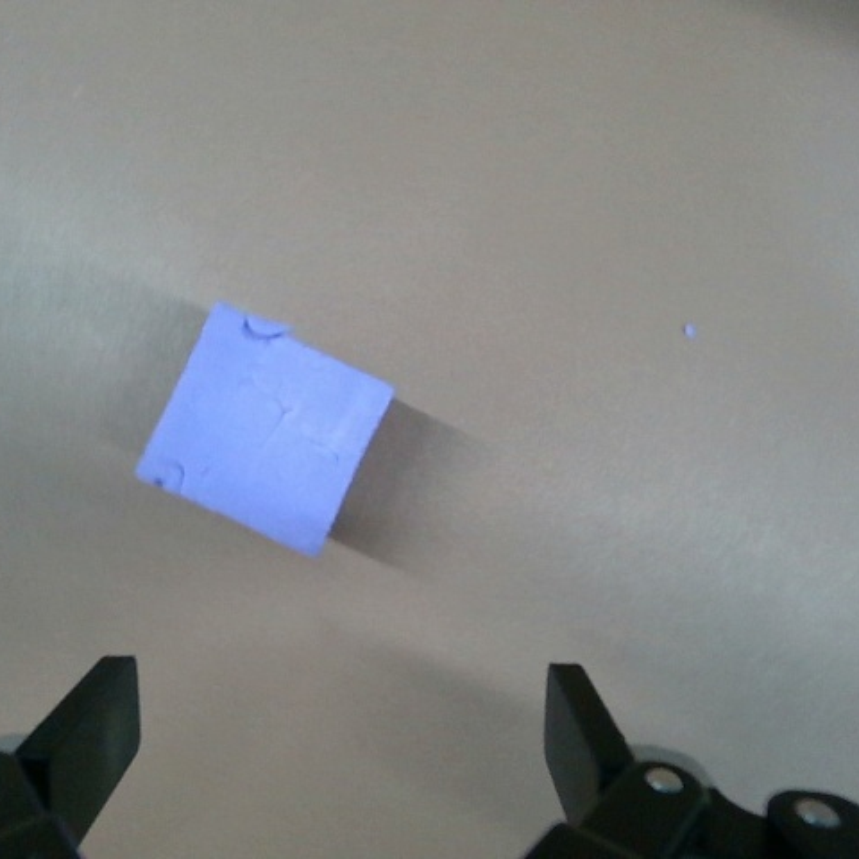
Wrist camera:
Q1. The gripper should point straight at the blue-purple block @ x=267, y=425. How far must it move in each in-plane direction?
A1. 2.6 cm to the left and 6.2 cm up should do it.

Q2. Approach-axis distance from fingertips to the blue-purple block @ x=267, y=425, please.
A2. 5.3 cm from the fingertips.

